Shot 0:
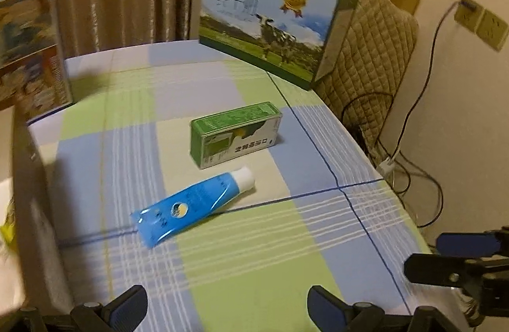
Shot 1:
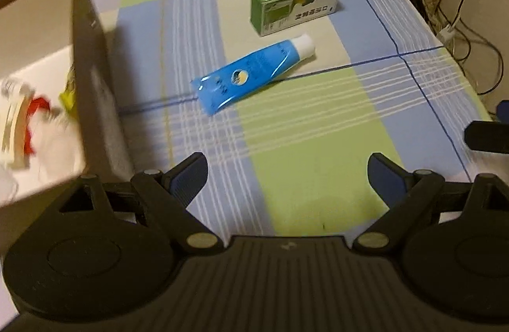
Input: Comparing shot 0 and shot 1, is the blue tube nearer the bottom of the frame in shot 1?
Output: no
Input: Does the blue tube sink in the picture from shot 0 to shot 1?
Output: no
